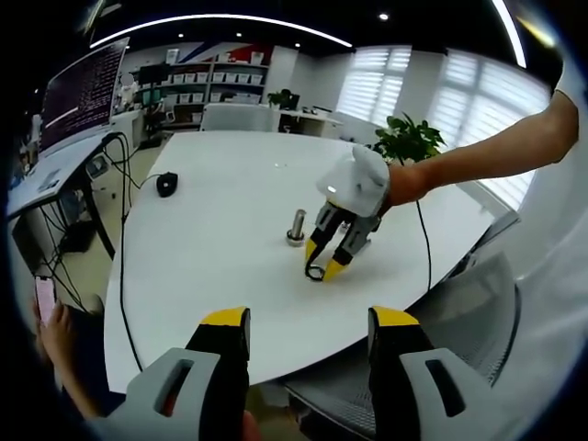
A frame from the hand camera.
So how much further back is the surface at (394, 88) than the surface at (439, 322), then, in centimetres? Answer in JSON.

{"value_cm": 222.8}

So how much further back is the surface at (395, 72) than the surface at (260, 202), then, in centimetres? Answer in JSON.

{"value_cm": 190.7}

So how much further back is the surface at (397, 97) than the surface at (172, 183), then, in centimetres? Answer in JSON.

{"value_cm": 211.9}

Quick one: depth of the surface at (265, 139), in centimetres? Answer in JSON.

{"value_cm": 98.3}

